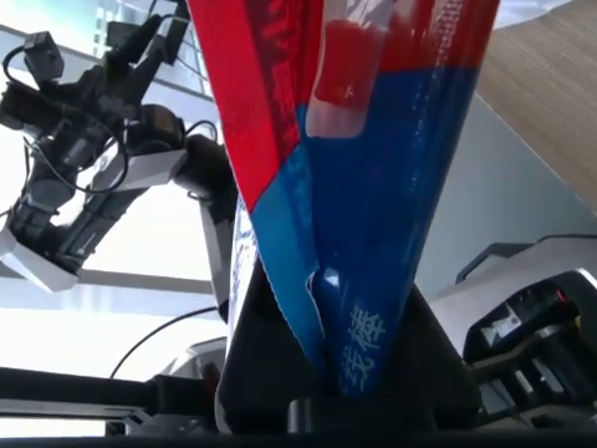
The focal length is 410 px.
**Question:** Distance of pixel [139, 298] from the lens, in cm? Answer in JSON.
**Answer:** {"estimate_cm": 190.1}

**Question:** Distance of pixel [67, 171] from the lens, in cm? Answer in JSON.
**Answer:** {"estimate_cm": 53.0}

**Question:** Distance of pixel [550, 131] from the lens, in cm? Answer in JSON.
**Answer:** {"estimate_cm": 37.8}

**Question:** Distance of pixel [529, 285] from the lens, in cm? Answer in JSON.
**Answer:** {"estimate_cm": 94.1}

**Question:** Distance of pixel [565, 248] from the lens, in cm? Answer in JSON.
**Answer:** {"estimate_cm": 89.6}

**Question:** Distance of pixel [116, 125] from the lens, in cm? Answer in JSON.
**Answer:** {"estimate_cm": 50.4}

